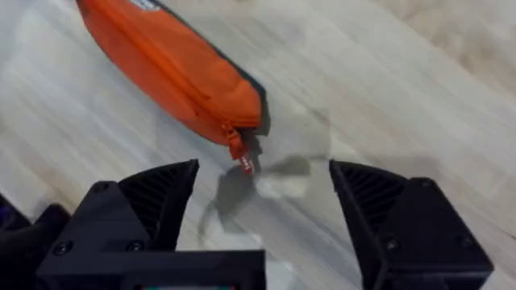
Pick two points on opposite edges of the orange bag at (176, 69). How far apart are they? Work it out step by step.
Actual span ≈ 7.7 cm
Edge pixels: (153, 98), (203, 38)
Apparent span = √((203 − 153)² + (98 − 38)²) = 78 px
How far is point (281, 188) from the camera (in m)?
0.322
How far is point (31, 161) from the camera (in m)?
0.355
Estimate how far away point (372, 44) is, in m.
0.316
